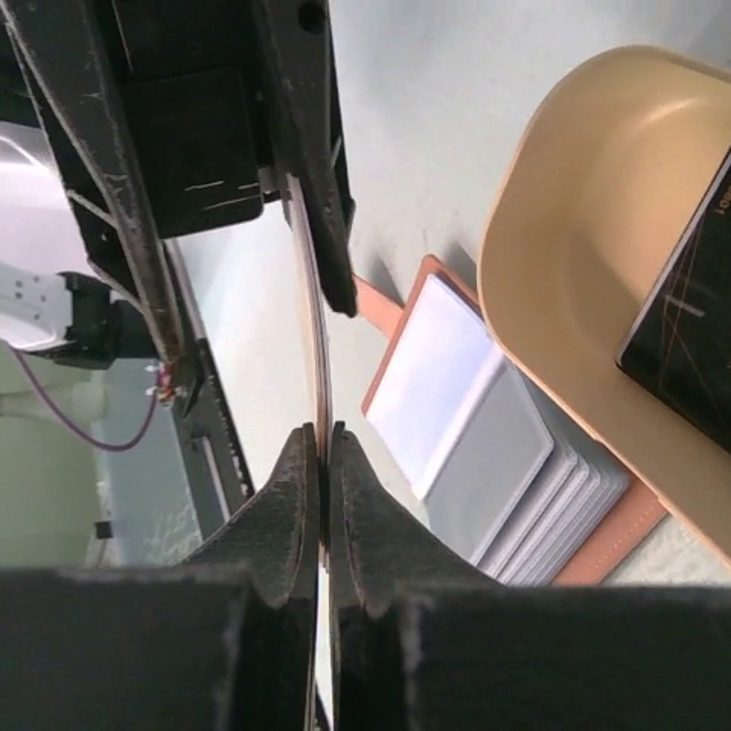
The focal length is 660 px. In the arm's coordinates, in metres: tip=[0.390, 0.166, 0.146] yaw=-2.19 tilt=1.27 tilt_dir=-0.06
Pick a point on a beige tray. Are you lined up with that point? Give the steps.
Beige tray: pixel (634, 125)
Going straight down, the gripper lands at: (597, 430)
Gap right in the picture ≈ -0.006 m (measured in the arm's xy plane; from this camera angle, the point appears right of the landing spot)
Gap up in the picture ≈ 0.103 m
Picture right, in the arm's axes = (cos(yaw), sin(yaw)) = (cos(-2.19), sin(-2.19)) = (-0.580, -0.814)
Picture up, in the arm's axes = (-sin(yaw), cos(yaw)) = (0.814, -0.580)
Move = gap right × picture right + gap up × picture up = -0.006 × (-0.580, -0.814) + 0.103 × (0.814, -0.580) = (0.087, -0.055) m
New position = tip + move = (0.390, 0.166) + (0.087, -0.055) = (0.477, 0.111) m
Length of the move = √(0.087² + (-0.055)²) = 0.103 m
Lined up (within 0.02 m)? 0.103 ≥ 0.02, so no
